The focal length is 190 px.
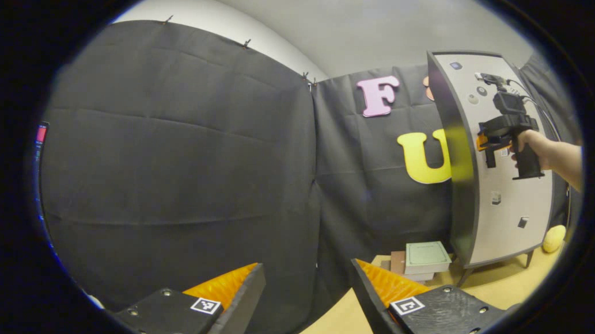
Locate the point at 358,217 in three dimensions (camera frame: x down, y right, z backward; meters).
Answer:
(0.352, 0.376, -1.057)

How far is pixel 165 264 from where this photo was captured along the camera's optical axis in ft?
1.355

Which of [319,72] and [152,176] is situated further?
[319,72]

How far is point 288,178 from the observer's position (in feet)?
3.244

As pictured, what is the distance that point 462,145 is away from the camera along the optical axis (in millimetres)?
455

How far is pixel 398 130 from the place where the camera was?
0.993 metres

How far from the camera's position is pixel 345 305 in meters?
0.446

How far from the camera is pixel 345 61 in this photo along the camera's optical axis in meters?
2.396

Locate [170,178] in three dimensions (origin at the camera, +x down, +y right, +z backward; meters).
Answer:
(0.040, -0.435, -0.519)

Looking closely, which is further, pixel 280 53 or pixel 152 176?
pixel 280 53

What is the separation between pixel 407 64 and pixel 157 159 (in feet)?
5.470

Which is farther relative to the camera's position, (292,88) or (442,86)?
(292,88)

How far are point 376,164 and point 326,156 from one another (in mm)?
340

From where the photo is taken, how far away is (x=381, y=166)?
1011 millimetres

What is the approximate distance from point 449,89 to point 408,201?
0.717 metres

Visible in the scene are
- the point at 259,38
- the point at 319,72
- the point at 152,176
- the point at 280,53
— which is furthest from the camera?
the point at 319,72

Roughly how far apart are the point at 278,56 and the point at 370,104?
1.327 m

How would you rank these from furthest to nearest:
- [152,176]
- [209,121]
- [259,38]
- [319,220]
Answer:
[259,38] > [319,220] > [209,121] > [152,176]

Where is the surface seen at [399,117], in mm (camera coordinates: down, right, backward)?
(-365, 644, -1007)

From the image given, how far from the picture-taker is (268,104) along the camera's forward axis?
986 millimetres

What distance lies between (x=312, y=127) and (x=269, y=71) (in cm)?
54.6

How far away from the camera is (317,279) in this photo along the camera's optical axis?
40.76 inches

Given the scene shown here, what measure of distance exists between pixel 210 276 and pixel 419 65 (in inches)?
74.66
